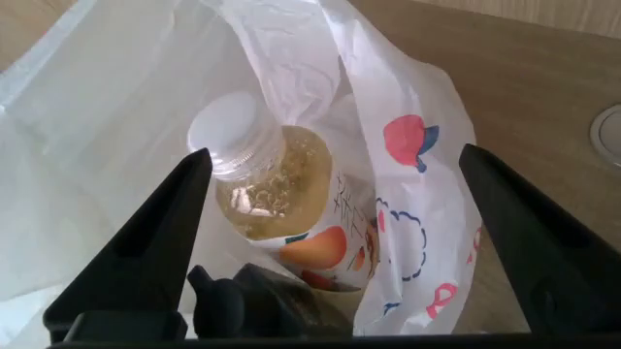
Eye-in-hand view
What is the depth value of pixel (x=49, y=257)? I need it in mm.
213 millimeters
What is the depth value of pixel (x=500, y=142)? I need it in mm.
270 millimeters
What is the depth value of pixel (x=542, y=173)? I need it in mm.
243 millimeters
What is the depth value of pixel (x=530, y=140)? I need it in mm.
260 millimeters
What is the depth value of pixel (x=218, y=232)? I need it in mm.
290 millimeters
